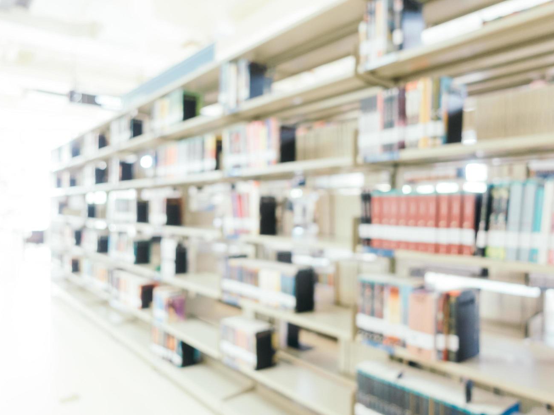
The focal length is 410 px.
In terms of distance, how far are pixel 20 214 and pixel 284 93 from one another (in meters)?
10.1

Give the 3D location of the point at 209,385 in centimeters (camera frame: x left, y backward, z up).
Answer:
(48, -290, -125)

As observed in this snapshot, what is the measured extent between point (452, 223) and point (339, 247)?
544 mm

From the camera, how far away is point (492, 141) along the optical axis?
1.43 m

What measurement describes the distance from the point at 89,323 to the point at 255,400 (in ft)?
9.38

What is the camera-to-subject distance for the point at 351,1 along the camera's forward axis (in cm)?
189

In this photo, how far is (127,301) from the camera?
4.02m

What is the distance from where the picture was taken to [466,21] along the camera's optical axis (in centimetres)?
449

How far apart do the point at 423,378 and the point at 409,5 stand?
62.5 inches

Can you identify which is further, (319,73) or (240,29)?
(319,73)

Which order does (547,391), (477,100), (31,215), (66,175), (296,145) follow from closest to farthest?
(547,391), (477,100), (296,145), (66,175), (31,215)

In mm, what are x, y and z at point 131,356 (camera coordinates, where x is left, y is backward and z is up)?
(1309, -3713, -1342)

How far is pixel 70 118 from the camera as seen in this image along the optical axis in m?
8.85

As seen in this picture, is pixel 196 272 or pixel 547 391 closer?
pixel 547 391

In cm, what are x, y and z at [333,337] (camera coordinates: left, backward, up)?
(-46, -333, -106)

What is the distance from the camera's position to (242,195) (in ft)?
8.53

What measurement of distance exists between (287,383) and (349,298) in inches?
23.8

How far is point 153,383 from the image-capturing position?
10.4ft

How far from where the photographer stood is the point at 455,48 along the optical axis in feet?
5.25

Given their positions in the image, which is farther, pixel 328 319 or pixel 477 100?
pixel 328 319

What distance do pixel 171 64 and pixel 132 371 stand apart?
4.38 meters

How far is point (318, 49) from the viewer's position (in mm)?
2487

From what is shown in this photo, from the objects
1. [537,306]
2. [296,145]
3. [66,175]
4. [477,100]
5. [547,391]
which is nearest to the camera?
[547,391]
